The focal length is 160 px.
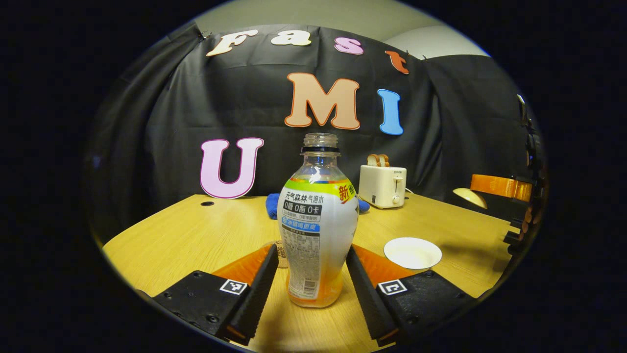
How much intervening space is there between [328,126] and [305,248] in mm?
709

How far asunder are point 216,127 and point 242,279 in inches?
29.74

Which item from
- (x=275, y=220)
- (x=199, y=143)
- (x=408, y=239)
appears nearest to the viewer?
(x=408, y=239)

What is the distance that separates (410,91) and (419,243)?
3.208ft

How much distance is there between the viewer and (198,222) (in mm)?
348

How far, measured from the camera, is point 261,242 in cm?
29.9

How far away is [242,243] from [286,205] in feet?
0.85

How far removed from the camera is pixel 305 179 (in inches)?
4.32

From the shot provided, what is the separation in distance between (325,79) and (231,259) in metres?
0.91

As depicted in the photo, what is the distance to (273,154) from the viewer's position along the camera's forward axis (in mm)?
692

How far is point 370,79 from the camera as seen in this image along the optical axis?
27.61 inches

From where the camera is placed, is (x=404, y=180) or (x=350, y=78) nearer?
(x=404, y=180)

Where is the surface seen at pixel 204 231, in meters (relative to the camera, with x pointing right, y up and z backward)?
(-0.277, -0.151, -0.306)

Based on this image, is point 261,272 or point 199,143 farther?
point 199,143

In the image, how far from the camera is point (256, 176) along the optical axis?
687 mm

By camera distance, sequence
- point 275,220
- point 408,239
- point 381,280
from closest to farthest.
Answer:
point 381,280, point 408,239, point 275,220

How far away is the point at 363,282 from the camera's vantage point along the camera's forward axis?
78 millimetres

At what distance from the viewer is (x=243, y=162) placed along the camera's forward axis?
2.131ft

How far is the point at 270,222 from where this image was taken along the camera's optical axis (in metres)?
0.42

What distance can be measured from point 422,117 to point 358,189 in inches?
24.59

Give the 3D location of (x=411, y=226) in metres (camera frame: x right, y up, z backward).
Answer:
(0.273, -0.149, -0.355)

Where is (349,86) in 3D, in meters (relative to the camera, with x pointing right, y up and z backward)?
(0.197, 0.565, -0.693)

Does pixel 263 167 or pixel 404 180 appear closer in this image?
pixel 404 180
